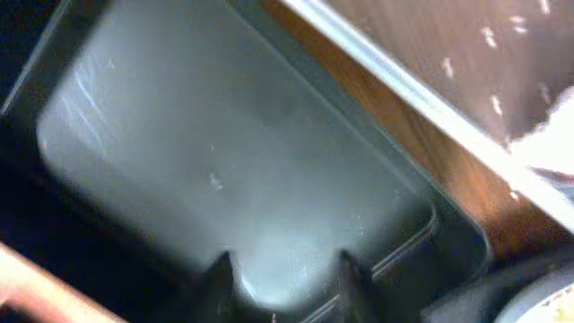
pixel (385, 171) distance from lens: 18 centimeters
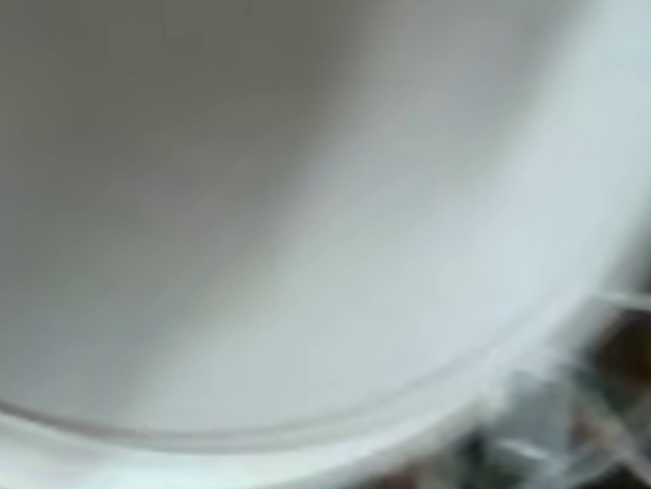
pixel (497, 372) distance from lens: 16 centimeters
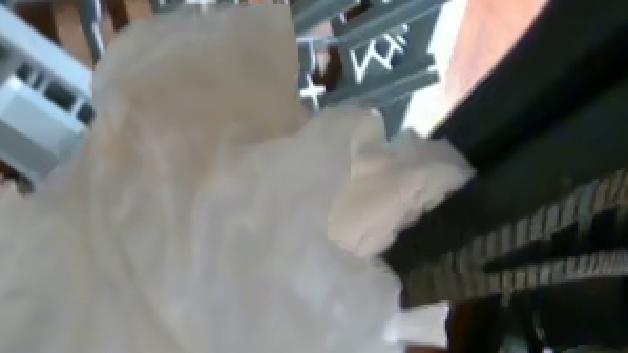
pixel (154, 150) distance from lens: 8 centimeters
